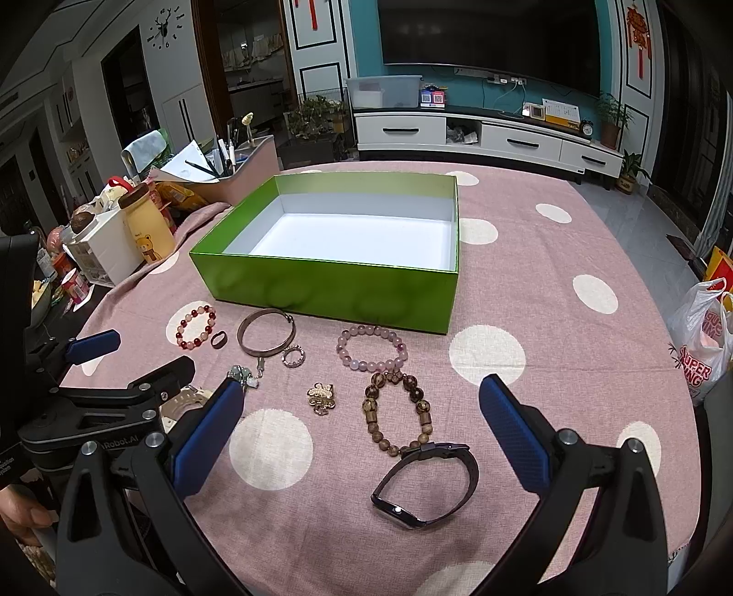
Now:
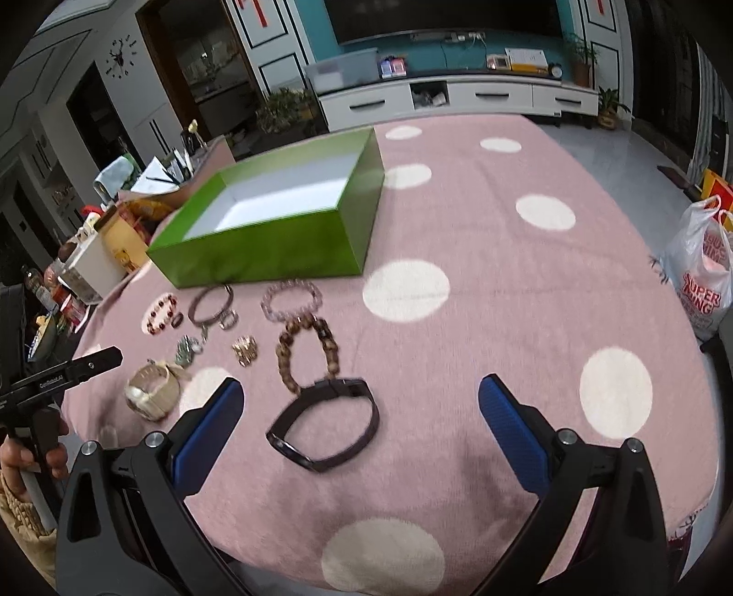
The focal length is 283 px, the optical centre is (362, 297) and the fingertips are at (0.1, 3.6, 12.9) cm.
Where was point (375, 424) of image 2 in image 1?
[473, 486]
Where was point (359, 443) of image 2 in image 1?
[458, 503]
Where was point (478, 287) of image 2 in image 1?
[548, 362]
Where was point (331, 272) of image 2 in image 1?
[414, 325]
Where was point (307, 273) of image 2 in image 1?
[387, 320]
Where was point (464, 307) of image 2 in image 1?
[538, 380]
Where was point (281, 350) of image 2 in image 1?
[371, 405]
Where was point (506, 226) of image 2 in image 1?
[567, 304]
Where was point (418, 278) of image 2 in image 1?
[499, 346]
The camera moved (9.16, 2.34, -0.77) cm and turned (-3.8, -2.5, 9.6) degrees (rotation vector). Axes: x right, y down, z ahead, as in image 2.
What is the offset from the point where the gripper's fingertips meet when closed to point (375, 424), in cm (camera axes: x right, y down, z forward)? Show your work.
In image 1: (473, 486)
Lens distortion: too large to triangulate
Estimated depth ≈ 16.0 cm
Right of the camera ≈ 0.8 cm
Down from the camera ≈ 7.7 cm
Offset = (right, down, depth) − fingertips = (0.8, 7.7, 16.0) − (0.1, 3.6, 12.9) = (0.7, 4.1, 3.1) cm
Between the fingers? no
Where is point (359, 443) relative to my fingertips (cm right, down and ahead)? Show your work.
In image 1: (458, 503)
Lens distortion: too large to triangulate
Estimated depth ≈ 14.7 cm
Right of the camera ≈ -0.2 cm
Down from the camera ≈ 8.4 cm
Offset = (right, down, depth) − fingertips = (-0.2, 8.4, 14.7) − (0.1, 3.6, 12.9) = (-0.3, 4.8, 1.8) cm
Between the fingers? no
